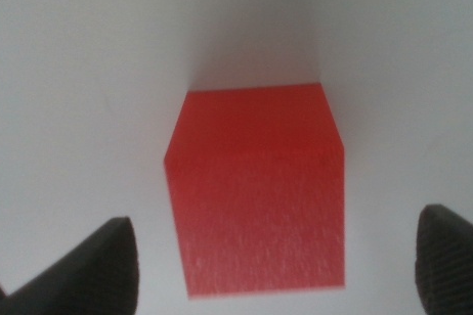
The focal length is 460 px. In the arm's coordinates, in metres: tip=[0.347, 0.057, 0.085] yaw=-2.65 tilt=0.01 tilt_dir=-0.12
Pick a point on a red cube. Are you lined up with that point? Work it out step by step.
Red cube: at (257, 190)
Where the gripper would land: (283, 225)
Gap right in the picture ≈ -0.006 m
Gap up in the picture ≈ 0.011 m
Picture right, in the arm's axes = (cos(yaw), sin(yaw)) = (cos(-2.65), sin(-2.65)) = (-0.882, -0.472)
Picture up, in the arm's axes = (-sin(yaw), cos(yaw)) = (0.472, -0.882)
Move = gap right * picture right + gap up * picture up = -0.006 * (-0.882, -0.472) + 0.011 * (0.472, -0.882) = (0.010, -0.007) m
Target = tip + move = (0.347, 0.057) + (0.010, -0.007) = (0.357, 0.050) m
Distance to move = sqrt(0.010^2 + (-0.007)^2) = 0.012 m
Lined up (within 0.02 m)? 0.012 < 0.02, so yes
